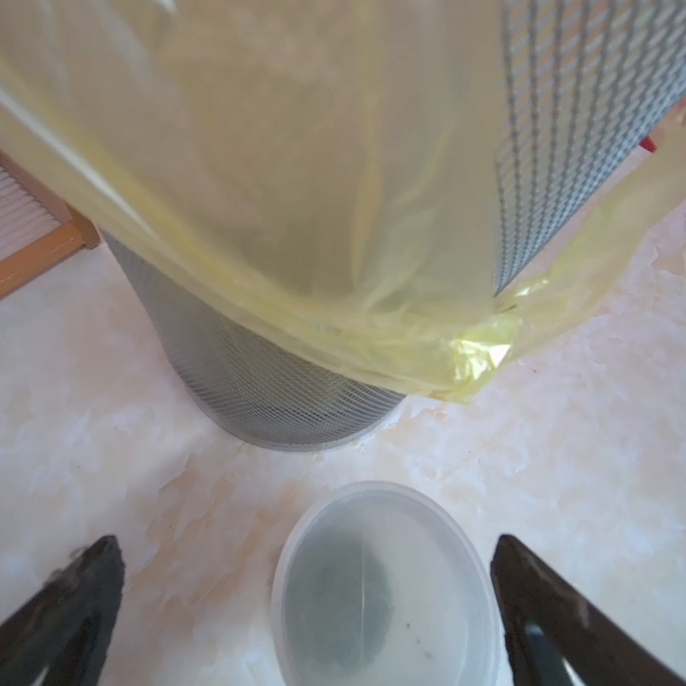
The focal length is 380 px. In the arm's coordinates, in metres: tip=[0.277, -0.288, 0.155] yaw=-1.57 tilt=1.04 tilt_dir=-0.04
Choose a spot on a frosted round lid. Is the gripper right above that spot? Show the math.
Frosted round lid: at (382, 596)
Spot straight below the gripper: (291, 579)
Offset right in the picture ≈ 0.052 m
Offset up in the picture ≈ -0.008 m
Picture right, in the arm's axes = (cos(yaw), sin(yaw)) = (cos(-1.57), sin(-1.57)) = (0.001, -1.000)
Picture up, in the arm's axes = (-sin(yaw), cos(yaw)) = (1.000, 0.001)
Move = offset right * picture right + offset up * picture up = 0.052 * (0.001, -1.000) + (-0.008) * (1.000, 0.001) = (-0.008, -0.052) m
New position = tip + move = (0.277, -0.288) + (-0.008, -0.052) = (0.269, -0.340) m
Length of the move = sqrt((-0.008)^2 + (-0.052)^2) = 0.053 m
Lined up (within 0.02 m)? 0.053 >= 0.02, so no
